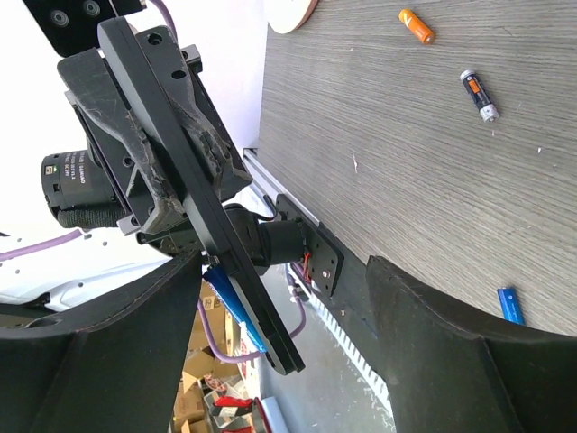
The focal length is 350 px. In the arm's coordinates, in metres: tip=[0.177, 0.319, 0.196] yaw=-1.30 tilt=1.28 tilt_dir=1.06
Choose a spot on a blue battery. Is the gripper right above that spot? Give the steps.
Blue battery: pixel (508, 297)
Spot straight below the gripper: (283, 258)
Offset right in the picture ≈ -0.016 m, after correcting for the viewing angle (in raw pixels, the point is right of the landing spot)
Offset up in the picture ≈ -0.047 m
Picture right, in the arm's axes = (cos(yaw), sin(yaw)) = (cos(-1.30), sin(-1.30)) = (0.267, -0.964)
Picture up, in the arm's axes = (-sin(yaw), cos(yaw)) = (0.964, 0.267)
Move = offset right · picture right + offset up · picture up = -0.016 · (0.267, -0.964) + (-0.047) · (0.964, 0.267) = (-0.050, 0.003) m
Goal = tip + move = (0.177, 0.319) + (-0.050, 0.003) = (0.127, 0.322) m
Distance to move = √((-0.050)² + 0.003²) = 0.050 m
Lined up (within 0.02 m)? 0.050 ≥ 0.02, so no
